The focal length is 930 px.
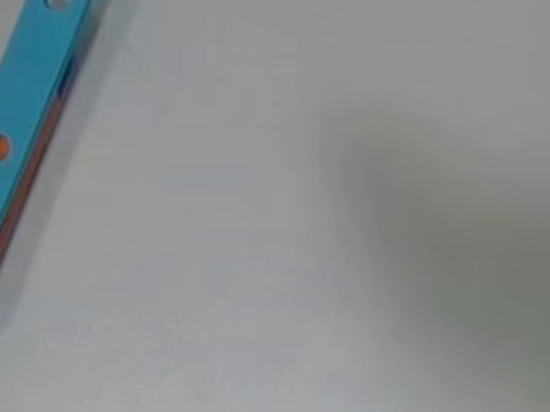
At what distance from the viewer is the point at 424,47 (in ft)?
0.879

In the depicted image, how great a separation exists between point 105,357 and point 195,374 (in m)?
0.028

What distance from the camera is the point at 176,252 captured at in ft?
0.902

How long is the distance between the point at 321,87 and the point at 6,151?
99 millimetres

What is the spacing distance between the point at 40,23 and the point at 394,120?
0.364 feet

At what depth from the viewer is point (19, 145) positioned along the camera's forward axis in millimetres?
278

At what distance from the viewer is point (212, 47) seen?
0.281 metres

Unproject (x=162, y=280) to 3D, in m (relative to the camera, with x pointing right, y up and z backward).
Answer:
(-0.034, -0.022, -0.275)

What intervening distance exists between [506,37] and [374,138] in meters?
0.047

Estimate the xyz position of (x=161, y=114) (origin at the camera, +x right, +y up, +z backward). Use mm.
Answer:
(-35, 28, -282)

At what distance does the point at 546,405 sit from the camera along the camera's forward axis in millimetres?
248

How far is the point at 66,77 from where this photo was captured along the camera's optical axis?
29.0 centimetres

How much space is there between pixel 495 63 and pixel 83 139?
0.126 m

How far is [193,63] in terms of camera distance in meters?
0.282

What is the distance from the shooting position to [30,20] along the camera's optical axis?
0.924ft

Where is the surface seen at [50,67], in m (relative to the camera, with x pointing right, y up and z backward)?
(-0.068, 0.042, -0.279)

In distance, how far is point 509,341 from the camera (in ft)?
0.826

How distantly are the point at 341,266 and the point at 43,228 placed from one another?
0.094m
